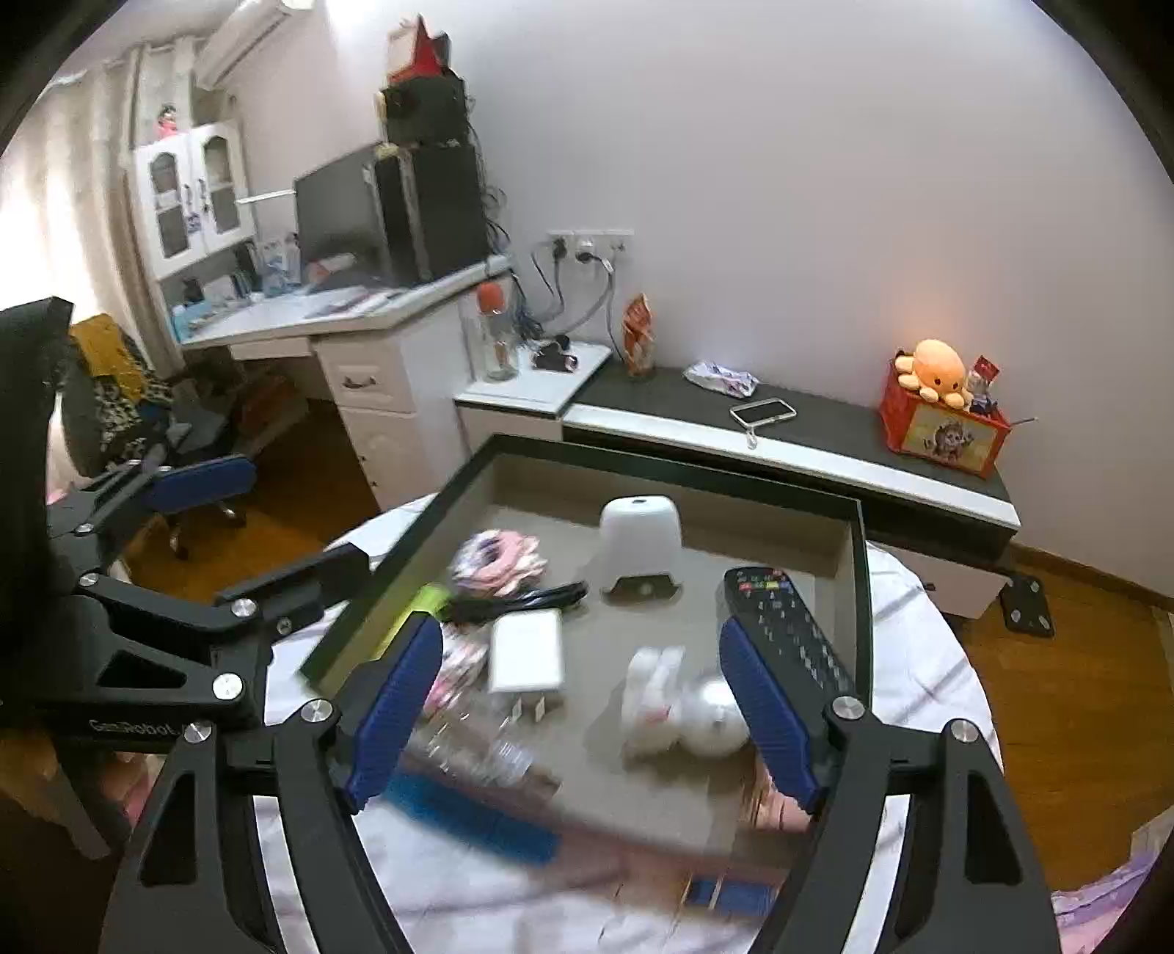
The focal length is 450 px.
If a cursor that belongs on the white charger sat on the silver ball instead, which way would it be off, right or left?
Right
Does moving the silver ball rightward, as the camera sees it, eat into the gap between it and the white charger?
No
